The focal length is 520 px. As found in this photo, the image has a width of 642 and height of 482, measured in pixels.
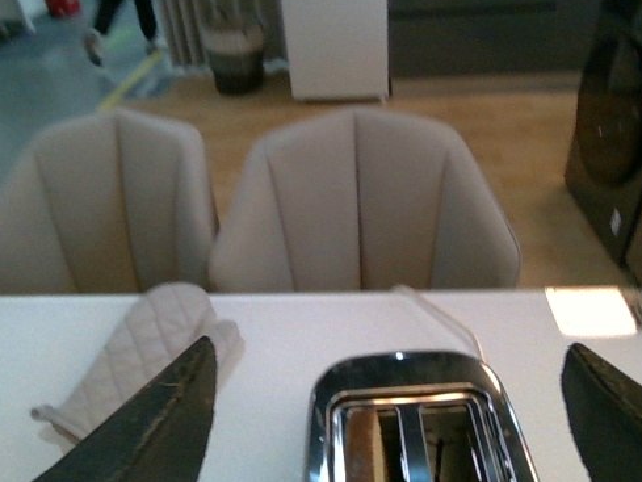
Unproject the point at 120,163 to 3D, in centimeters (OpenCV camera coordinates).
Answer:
(-36.3, -14.0, 96.4)

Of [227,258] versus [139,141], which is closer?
[227,258]

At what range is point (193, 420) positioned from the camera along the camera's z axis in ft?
0.288

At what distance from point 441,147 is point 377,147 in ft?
0.347

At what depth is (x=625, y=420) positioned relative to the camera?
0.078 m

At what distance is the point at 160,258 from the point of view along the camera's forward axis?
0.985 metres

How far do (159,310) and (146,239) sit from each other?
1.012 ft

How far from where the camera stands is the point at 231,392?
637 mm

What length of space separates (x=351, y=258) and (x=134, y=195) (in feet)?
1.348

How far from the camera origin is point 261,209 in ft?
2.795

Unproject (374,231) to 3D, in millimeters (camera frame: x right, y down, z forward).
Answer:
(93, -16, 900)

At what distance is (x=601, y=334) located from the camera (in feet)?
2.163

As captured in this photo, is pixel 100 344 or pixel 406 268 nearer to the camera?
pixel 100 344

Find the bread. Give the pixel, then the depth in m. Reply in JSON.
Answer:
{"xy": [363, 478], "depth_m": 0.342}

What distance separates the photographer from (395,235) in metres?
0.893

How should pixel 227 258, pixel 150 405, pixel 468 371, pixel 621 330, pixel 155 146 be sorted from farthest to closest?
pixel 155 146
pixel 227 258
pixel 621 330
pixel 468 371
pixel 150 405

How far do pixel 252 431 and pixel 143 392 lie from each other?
1.783 feet

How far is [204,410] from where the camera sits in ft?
0.304
